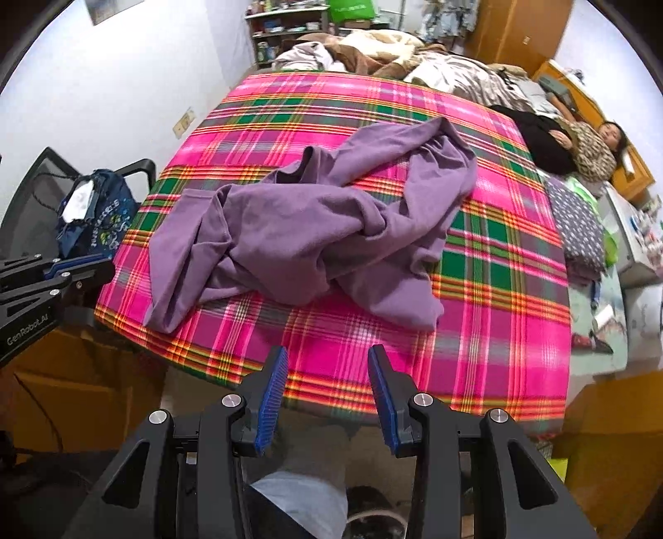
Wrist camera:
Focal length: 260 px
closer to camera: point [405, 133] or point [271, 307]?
Point [271, 307].
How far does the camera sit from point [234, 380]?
25.7 centimetres.
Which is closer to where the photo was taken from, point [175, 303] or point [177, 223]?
Point [175, 303].
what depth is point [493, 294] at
27.5 centimetres.
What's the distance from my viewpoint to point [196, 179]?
37.0 centimetres.
